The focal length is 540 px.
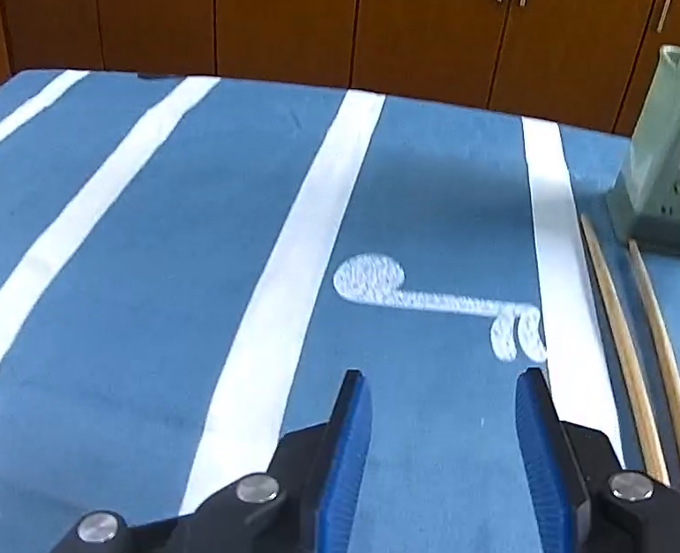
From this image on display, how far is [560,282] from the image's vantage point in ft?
0.848

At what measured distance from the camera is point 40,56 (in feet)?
4.749

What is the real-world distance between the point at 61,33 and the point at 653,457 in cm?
176.4

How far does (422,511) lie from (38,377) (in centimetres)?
16.7

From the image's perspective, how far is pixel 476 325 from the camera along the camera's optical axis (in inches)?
9.36

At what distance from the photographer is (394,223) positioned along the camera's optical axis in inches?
11.35

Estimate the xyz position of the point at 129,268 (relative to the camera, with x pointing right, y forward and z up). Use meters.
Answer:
(-0.106, 0.257, 0.003)

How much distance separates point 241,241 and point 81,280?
3.37 inches

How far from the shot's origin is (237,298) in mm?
246

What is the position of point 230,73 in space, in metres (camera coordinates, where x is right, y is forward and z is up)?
(-0.326, 1.441, 0.562)

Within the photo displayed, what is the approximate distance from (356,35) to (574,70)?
594mm

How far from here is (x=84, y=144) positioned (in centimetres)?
33.8

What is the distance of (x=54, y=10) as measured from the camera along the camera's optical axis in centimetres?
133.7

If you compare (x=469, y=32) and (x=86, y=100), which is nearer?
(x=86, y=100)

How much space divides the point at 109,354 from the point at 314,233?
4.75 inches

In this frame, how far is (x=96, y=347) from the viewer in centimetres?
22.2

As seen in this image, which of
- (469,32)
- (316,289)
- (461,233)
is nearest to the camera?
(316,289)

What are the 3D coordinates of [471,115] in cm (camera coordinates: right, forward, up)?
(9.6, 38.3, 12.1)

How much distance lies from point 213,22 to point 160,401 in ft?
4.518

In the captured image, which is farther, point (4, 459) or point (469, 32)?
point (469, 32)

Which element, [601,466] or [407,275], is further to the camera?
[407,275]

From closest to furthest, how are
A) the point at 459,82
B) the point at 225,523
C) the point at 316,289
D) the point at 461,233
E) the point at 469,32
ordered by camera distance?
the point at 225,523 → the point at 316,289 → the point at 461,233 → the point at 469,32 → the point at 459,82

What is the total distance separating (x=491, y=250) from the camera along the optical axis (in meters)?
0.275
